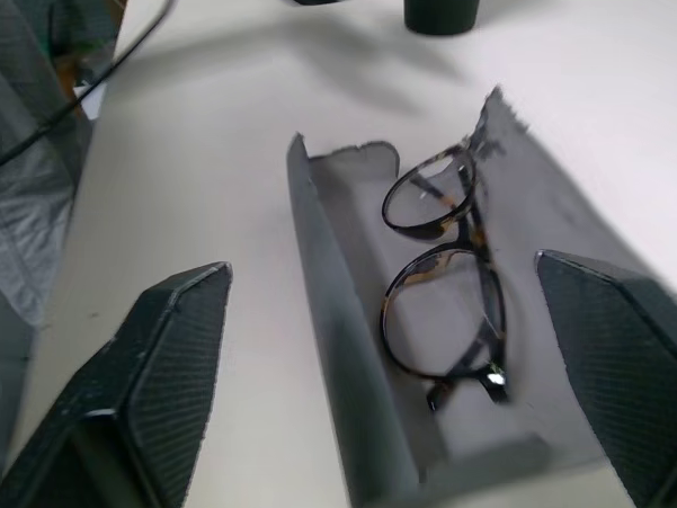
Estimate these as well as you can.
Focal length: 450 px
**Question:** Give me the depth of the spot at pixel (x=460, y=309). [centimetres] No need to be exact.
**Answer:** about 18cm

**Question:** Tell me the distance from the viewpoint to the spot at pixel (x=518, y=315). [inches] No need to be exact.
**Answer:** about 7in

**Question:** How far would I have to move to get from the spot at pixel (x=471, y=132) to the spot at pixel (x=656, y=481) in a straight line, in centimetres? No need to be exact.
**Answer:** about 22cm

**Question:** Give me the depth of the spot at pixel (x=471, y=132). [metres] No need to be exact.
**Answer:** about 0.26m

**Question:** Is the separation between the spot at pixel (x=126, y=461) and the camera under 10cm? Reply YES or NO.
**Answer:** YES

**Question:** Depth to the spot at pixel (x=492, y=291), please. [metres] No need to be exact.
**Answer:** about 0.19m

